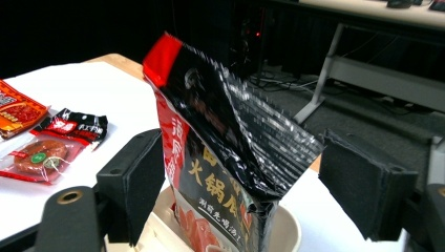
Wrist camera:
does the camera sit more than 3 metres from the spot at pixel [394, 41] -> no
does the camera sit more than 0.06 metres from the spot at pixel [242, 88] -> yes
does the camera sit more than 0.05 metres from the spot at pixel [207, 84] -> yes
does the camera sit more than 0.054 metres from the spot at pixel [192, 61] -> yes
